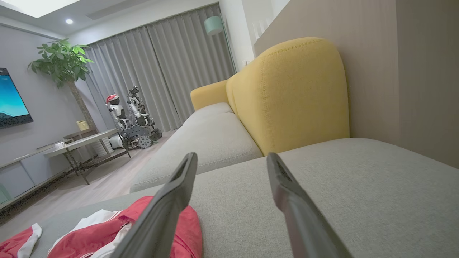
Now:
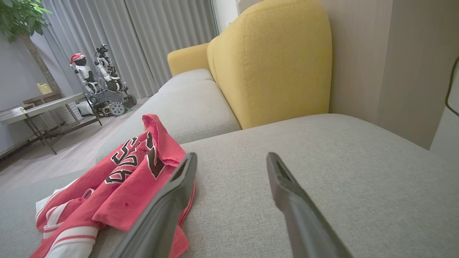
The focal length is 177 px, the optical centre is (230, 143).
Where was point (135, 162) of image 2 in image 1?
hidden
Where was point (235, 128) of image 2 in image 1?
[257, 156]
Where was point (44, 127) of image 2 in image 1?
[79, 159]
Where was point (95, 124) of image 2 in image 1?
[124, 156]
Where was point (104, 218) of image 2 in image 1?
hidden
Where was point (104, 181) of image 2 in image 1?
hidden
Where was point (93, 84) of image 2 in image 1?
[124, 120]
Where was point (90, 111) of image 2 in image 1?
[120, 145]
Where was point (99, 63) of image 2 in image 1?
[131, 102]
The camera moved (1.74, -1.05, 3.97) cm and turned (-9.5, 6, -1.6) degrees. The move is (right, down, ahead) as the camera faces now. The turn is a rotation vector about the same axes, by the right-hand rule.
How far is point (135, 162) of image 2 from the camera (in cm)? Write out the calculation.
Same point in image 1: hidden, so can't triangulate
Depth by eye ≈ 31.1 cm
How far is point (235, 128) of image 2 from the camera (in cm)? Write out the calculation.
Same point in image 1: (257, 156)
Lens distortion: small
Corrected for the turn = (257, 156) rotated by (9.5, -6, 1.6) degrees = (238, 127)
Parallax in x = 238 − 235 = 3 px, too small to triangulate
Depth by eye ≈ 68.8 cm
